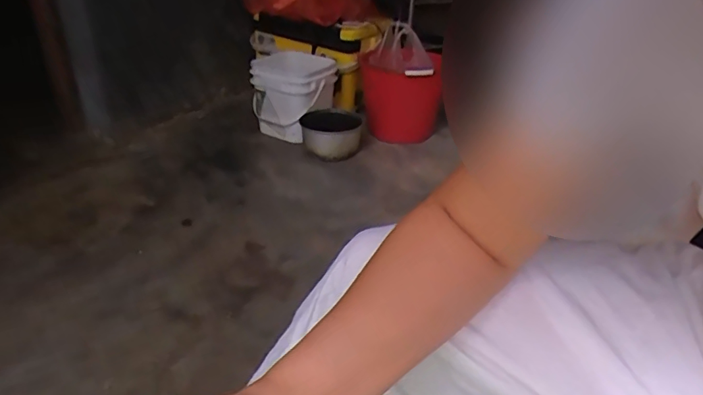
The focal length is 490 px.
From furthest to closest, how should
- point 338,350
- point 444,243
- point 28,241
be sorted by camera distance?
1. point 28,241
2. point 444,243
3. point 338,350

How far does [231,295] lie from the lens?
1.02 metres

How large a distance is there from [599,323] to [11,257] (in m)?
1.25

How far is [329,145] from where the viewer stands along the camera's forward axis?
5.107 feet

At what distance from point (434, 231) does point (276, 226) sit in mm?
915

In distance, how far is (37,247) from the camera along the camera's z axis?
1.17 meters

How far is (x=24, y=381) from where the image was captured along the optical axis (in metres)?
0.86

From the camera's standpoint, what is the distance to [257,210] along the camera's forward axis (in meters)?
1.30

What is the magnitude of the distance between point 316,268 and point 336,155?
0.47 metres

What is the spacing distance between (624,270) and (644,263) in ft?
0.07

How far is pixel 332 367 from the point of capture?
31.4 cm

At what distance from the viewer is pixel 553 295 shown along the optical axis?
0.42 meters

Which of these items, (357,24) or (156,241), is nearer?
(156,241)

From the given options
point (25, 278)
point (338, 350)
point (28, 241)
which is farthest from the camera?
point (28, 241)

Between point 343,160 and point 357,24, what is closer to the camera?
point 343,160

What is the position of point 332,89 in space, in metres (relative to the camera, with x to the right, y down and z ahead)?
(-0.065, -0.378, 1.701)

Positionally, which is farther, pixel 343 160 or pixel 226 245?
pixel 343 160

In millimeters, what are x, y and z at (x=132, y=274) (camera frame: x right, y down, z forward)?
(-474, 166, 1056)

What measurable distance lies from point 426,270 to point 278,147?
1.23m

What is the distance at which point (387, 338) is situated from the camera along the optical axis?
0.34 m

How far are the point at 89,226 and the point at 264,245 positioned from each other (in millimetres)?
440

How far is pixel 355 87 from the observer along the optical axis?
181.2cm

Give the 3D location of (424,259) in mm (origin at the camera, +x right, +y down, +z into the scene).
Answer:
(56, 48, 377)
